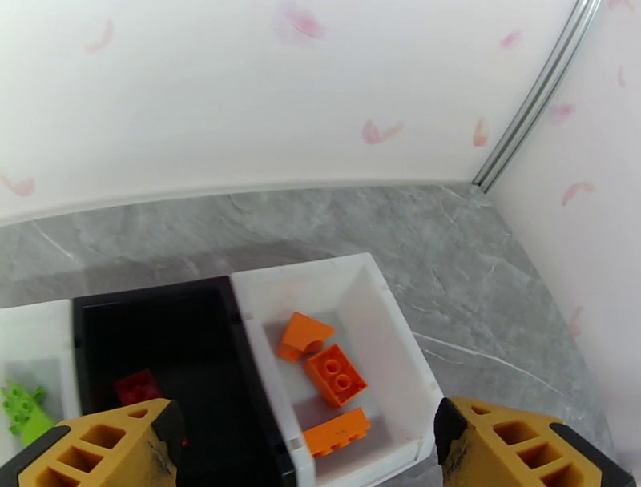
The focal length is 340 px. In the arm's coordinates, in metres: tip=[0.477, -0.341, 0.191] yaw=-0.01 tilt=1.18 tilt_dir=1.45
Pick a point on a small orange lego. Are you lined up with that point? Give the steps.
Small orange lego: at (350, 427)
Spot straight below the gripper: (259, 452)
Error right in the image ≈ 0.073 m
Error up in the image ≈ 0.024 m
Image right, in the arm's axes = (cos(yaw), sin(yaw)) = (cos(-0.01), sin(-0.01)) = (1.000, -0.010)
Image up, in the arm's axes = (-sin(yaw), cos(yaw)) = (0.010, 1.000)
Move = error right × image right + error up × image up = 0.073 × (1.000, -0.010) + 0.024 × (0.010, 1.000) = (0.073, 0.023) m
Target = tip + move = (0.477, -0.341) + (0.073, 0.023) = (0.550, -0.318) m
Distance to move = √(0.073² + 0.023²) = 0.077 m
Lined up (within 0.02 m)? 0.077 ≥ 0.02, so no
